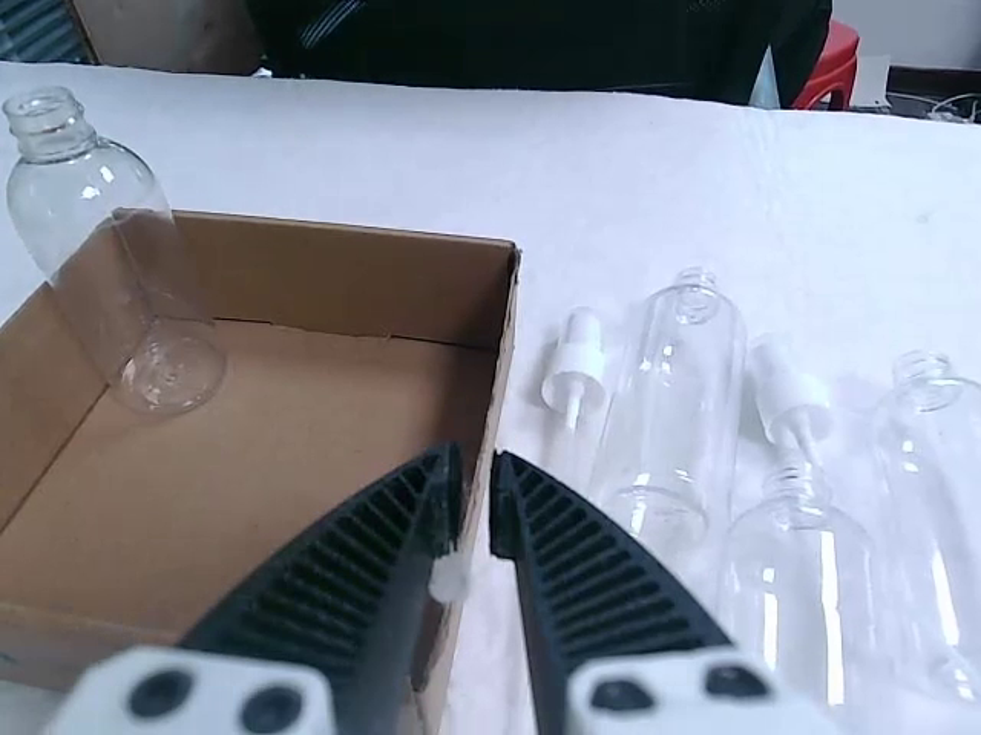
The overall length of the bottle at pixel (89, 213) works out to eleven centimetres.
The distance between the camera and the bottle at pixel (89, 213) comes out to twenty-one centimetres.
